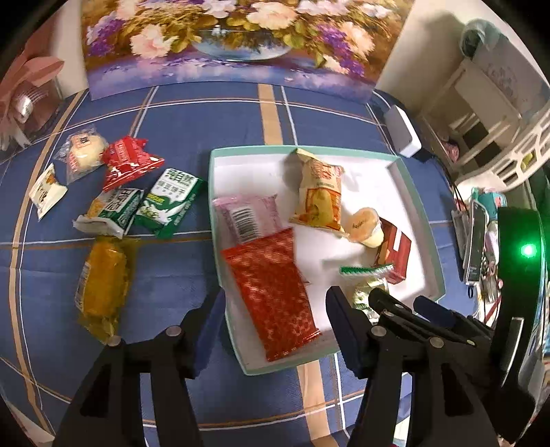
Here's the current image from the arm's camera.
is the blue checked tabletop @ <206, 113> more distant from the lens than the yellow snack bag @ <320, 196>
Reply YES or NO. YES
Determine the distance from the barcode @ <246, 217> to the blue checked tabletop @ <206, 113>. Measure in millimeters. 200mm
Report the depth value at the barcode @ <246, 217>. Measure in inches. 7.5in
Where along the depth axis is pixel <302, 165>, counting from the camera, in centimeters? 24.2cm
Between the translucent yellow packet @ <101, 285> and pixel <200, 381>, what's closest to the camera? The translucent yellow packet @ <101, 285>
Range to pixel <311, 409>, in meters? 0.175m
